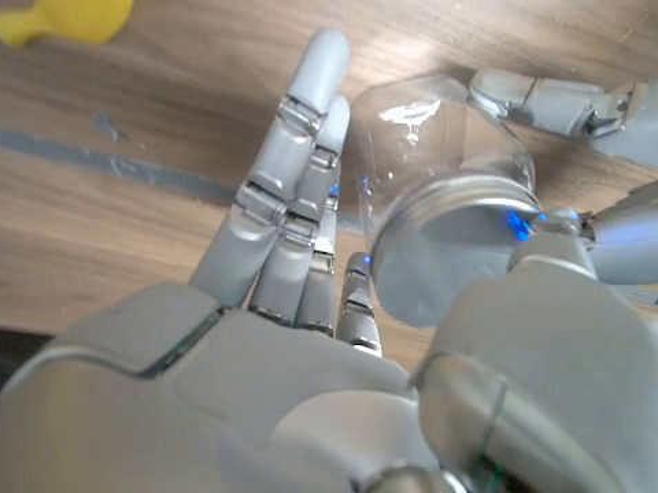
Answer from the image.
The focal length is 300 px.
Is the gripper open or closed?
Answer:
Open, with fingers extended
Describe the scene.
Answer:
Grey robotic fingers surround a clear jar with a silver lid on a wood-grain surface. A grey strip runs across the surface, and part of a rounded yellow object shows in the top left corner. Small spots of blue light appear around the jar and fingers.
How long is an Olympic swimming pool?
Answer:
50 metres
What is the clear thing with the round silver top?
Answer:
It is a clear jar with a silver lid.
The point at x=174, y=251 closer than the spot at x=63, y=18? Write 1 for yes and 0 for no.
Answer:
0
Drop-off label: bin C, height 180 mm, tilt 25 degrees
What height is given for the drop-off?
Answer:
180 mm
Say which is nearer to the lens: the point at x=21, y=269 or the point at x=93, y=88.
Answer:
point at x=93, y=88
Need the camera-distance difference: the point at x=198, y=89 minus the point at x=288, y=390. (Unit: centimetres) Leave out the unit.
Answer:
14.8
